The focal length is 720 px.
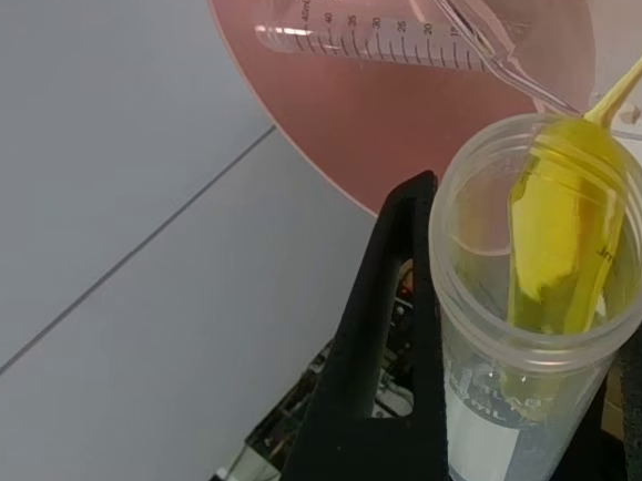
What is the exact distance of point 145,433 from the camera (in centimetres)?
57.2

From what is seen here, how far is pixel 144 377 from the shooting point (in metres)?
0.526

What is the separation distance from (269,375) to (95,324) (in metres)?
0.288

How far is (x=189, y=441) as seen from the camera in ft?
2.109

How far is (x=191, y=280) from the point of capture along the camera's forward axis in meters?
0.503

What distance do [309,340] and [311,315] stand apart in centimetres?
4.4

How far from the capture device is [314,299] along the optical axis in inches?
27.39

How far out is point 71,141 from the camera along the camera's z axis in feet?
1.162

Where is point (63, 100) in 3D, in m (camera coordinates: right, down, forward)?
(-0.109, -0.061, 0.337)

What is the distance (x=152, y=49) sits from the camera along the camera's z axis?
0.358 metres

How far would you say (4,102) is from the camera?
31.5cm

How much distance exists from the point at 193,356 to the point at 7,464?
0.470 feet

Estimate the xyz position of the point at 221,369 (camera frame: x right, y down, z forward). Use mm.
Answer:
(-77, 105, 613)

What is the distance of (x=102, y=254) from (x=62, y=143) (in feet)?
0.277

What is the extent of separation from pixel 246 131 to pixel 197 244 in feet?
0.270

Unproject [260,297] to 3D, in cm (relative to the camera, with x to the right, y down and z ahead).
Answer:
(-4.6, 4.6, 60.0)

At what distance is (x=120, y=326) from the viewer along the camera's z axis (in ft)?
1.537

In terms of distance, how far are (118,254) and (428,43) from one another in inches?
9.66
